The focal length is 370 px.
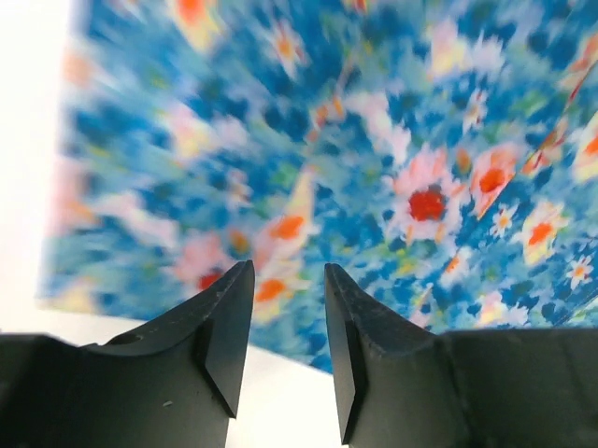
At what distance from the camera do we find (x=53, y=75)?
0.508 feet

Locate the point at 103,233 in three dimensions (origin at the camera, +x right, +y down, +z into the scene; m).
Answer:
(-0.098, 0.002, 0.180)

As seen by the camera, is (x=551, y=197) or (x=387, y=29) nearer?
(x=387, y=29)

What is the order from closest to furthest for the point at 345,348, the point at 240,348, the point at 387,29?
the point at 345,348
the point at 240,348
the point at 387,29

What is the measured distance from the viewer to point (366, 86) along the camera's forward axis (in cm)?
17.6

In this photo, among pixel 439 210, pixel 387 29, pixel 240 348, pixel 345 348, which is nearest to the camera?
pixel 345 348

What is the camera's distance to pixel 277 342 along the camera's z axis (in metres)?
0.217

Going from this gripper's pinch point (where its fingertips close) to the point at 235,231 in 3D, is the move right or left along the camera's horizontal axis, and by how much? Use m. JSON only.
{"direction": "left", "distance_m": 0.028}

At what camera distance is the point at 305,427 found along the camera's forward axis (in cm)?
24.4

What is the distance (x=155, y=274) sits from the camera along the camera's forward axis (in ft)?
0.627

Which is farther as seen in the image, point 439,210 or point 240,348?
point 439,210

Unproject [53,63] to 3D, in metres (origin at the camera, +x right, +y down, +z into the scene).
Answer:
(-0.105, -0.070, 0.154)

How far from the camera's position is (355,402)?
68 mm

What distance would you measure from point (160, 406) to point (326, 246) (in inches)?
5.84

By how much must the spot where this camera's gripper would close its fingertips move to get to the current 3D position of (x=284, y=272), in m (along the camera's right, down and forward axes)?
(-0.004, 0.007, 0.052)

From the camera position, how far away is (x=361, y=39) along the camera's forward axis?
16.9cm

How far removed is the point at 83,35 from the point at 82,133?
4.1cm

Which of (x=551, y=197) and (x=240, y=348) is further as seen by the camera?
(x=551, y=197)

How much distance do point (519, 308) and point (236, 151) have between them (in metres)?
0.199

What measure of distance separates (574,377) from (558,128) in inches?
8.15

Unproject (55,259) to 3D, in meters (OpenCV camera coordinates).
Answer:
(-0.122, 0.015, 0.180)

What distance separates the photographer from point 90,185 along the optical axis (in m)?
0.171

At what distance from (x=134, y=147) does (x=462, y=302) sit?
0.203 metres

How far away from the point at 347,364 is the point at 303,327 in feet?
0.466

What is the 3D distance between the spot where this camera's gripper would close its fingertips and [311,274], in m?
0.058

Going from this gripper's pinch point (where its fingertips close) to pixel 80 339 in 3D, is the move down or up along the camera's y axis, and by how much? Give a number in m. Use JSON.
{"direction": "down", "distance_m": 0.043}

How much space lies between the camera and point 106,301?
0.191 metres
